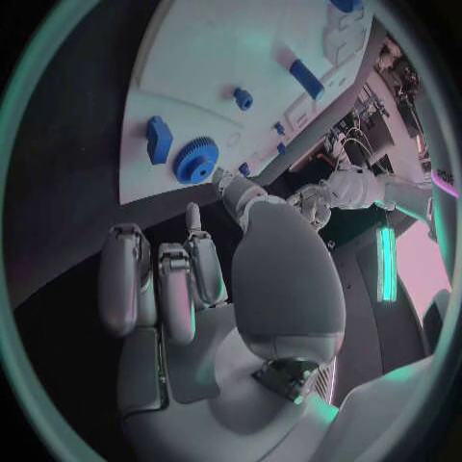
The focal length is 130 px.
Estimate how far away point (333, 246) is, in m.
2.318
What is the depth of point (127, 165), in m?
0.095
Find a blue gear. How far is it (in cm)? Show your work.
Pixel: (196, 161)
Edge pixels: (178, 179), (214, 143)
Size in pixels = √((214 - 178)² + (179 - 143)²) = 51 px
Actual size ≈ 5.3 cm
Distance = focal length · actual size / size in pixels = 130 · 5.3 / 51 = 13.5 cm
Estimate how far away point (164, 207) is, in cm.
21.1
